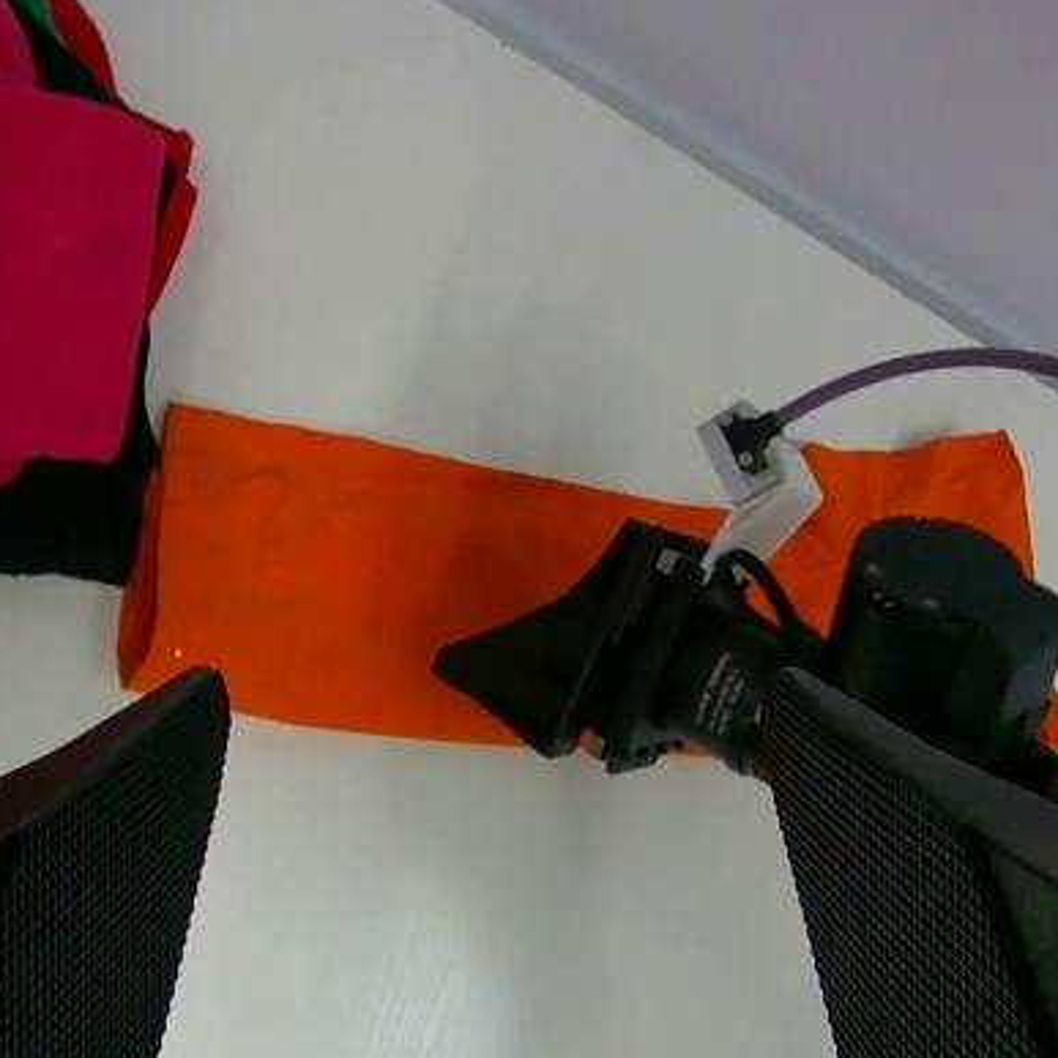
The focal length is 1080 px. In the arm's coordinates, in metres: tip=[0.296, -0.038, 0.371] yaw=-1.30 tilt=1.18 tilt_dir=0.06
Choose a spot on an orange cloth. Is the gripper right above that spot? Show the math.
Orange cloth: at (310, 561)
Spot straight below the gripper: (129, 796)
Gap right in the picture ≈ 0.071 m
Gap up in the picture ≈ 0.109 m
Picture right, in the arm's axes = (cos(yaw), sin(yaw)) = (cos(-1.30), sin(-1.30)) = (0.267, -0.964)
Picture up, in the arm's axes = (-sin(yaw), cos(yaw)) = (0.964, 0.267)
Move = gap right × picture right + gap up × picture up = 0.071 × (0.267, -0.964) + 0.109 × (0.964, 0.267) = (0.124, -0.039) m
New position = tip + move = (0.296, -0.038) + (0.124, -0.039) = (0.420, -0.077) m
Distance to move = √(0.124² + (-0.039)²) = 0.130 m
Lined up (within 0.02 m)? 0.130 ≥ 0.02, so no
